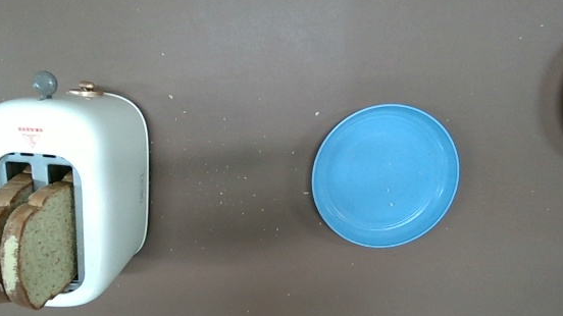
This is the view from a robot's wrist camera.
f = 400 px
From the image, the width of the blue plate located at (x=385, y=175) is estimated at 198 millimetres.
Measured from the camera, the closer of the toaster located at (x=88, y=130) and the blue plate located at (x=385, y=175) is the toaster.
